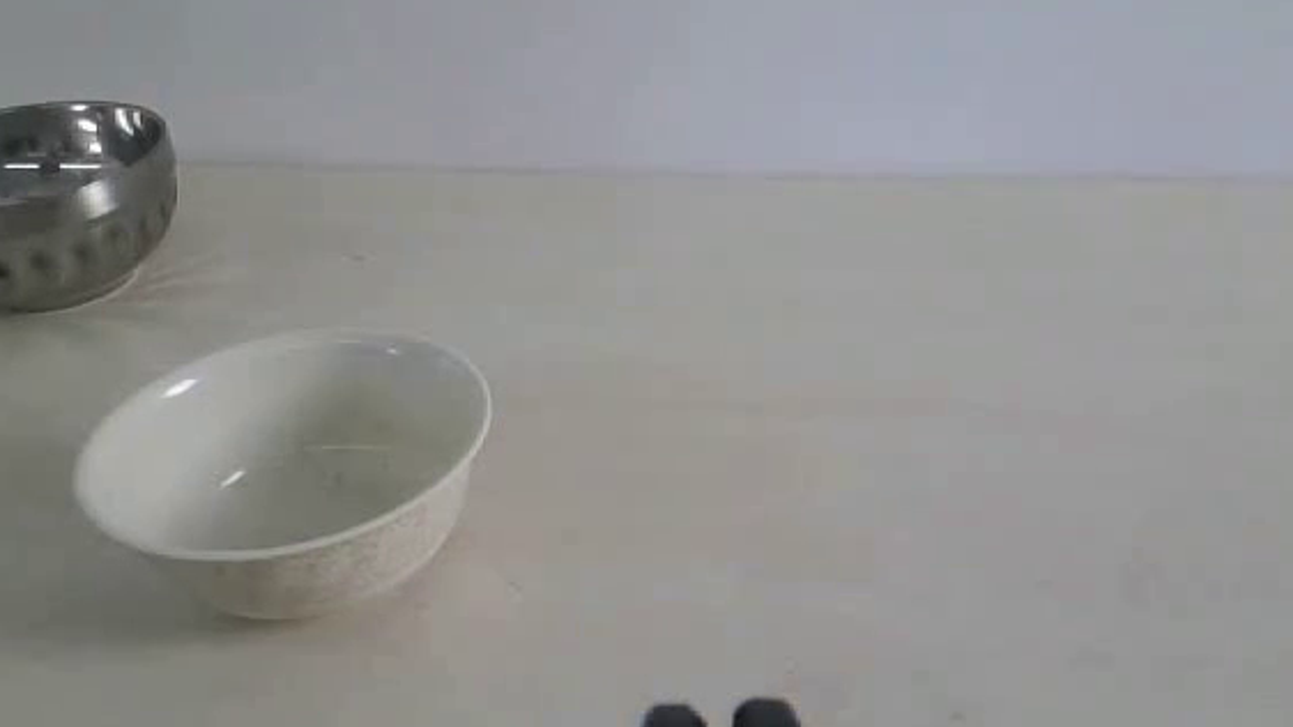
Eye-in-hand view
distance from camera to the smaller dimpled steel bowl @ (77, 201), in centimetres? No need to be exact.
51 centimetres.

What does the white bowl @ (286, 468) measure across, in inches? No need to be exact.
5 inches.

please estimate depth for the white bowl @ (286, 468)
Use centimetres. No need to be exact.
43 centimetres.

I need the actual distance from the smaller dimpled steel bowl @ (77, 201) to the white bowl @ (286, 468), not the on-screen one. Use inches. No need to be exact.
7 inches.

